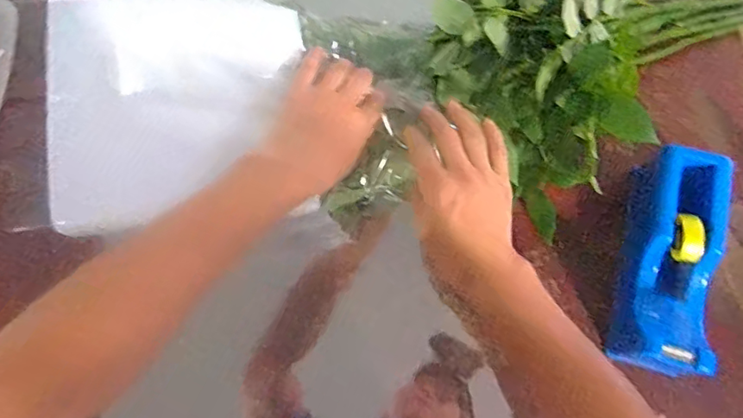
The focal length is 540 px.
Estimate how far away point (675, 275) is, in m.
0.466
